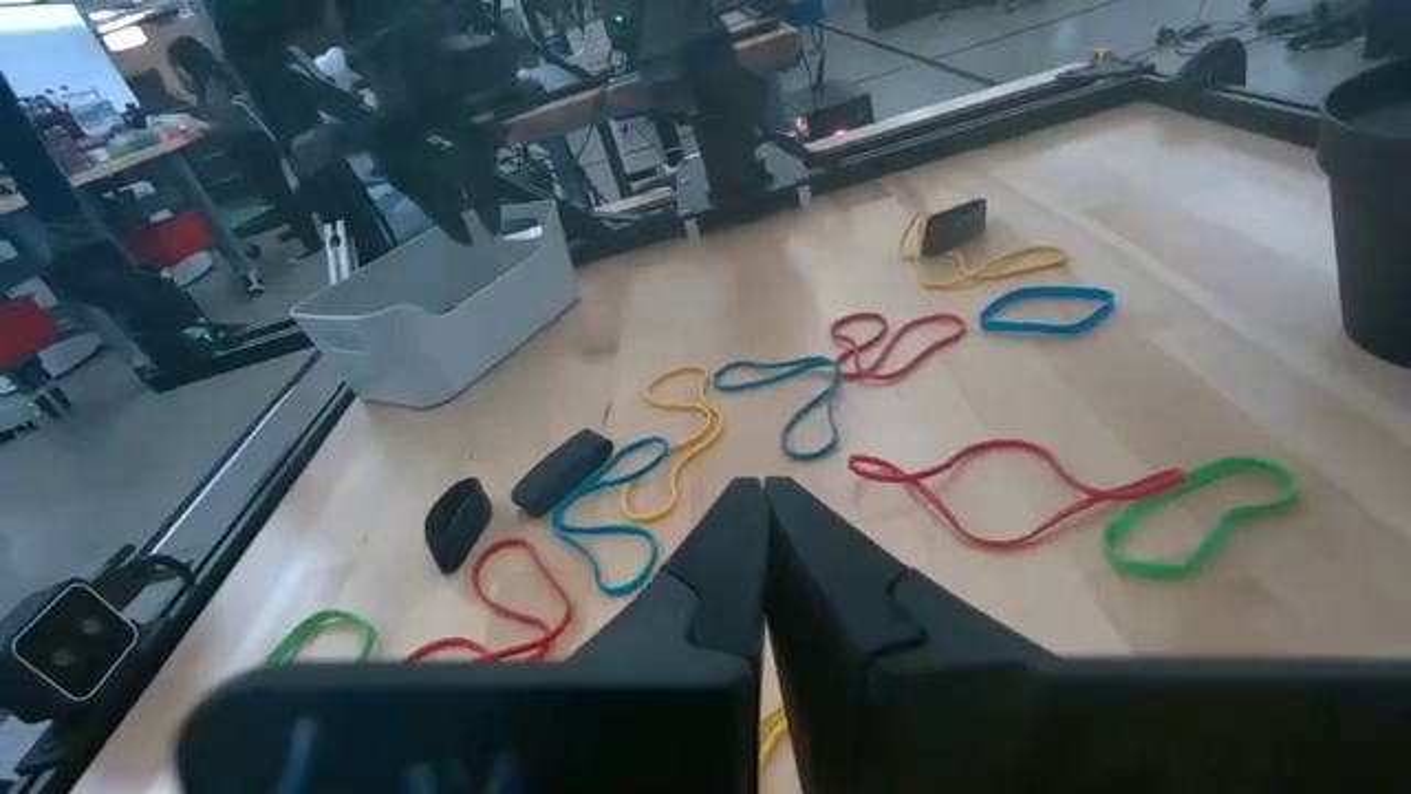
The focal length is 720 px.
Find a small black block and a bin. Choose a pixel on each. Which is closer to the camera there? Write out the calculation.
Small black block: pixel (569, 464), depth ≈ 37.8 cm
Bin: pixel (1363, 129), depth ≈ 25.5 cm
Comparison: 25.5 < 37.8
Closer: bin
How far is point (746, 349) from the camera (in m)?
0.458
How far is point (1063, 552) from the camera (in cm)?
25.9
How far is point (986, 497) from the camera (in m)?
0.293
